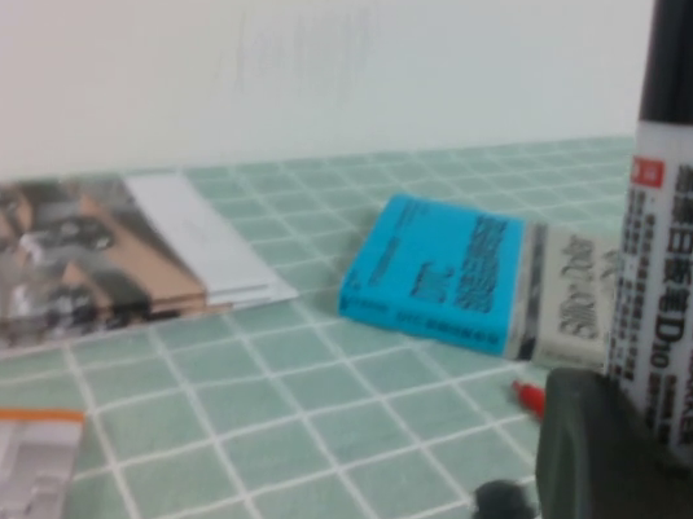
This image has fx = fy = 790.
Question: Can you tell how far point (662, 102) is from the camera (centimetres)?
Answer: 9.4 centimetres

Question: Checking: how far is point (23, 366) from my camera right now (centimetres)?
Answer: 43.9 centimetres

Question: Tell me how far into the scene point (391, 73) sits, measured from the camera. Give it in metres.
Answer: 0.816 metres

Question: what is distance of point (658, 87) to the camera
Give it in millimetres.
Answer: 94 millimetres

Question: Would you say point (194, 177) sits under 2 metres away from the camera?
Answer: yes

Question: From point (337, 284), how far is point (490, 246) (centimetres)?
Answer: 12.5 centimetres

